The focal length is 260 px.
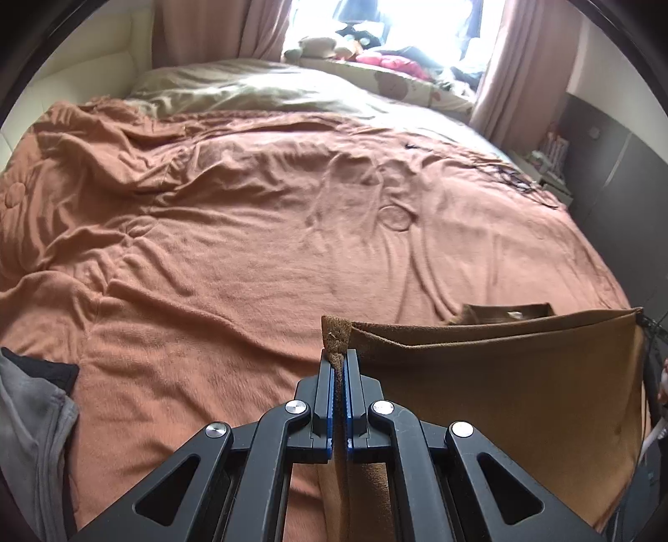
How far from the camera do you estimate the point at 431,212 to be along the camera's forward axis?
38.9 cm

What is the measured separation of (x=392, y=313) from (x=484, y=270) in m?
0.184

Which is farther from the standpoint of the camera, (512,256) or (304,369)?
(512,256)

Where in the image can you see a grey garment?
(29, 425)

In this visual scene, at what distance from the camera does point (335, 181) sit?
401mm

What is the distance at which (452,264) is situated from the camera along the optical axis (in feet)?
1.079

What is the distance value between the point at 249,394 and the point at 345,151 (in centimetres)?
42.9

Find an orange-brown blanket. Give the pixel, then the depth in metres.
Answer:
(251, 250), 0.293 metres

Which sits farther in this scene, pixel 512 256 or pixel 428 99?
pixel 428 99

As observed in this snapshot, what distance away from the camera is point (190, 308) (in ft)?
0.707

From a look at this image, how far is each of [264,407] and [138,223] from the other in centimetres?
32.4

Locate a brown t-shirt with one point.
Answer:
(501,388)

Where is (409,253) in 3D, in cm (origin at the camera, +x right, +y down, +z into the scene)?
(9.8, -4.5, 33.0)

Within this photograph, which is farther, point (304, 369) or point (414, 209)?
point (414, 209)

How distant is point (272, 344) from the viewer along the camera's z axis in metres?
0.214

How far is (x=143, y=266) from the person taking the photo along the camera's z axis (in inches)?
9.67

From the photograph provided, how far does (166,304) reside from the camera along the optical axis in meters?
0.212

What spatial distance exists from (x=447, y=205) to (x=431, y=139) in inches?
15.36

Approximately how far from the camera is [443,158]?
1.783 ft

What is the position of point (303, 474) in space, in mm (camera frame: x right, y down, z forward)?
(-23, 134, 147)
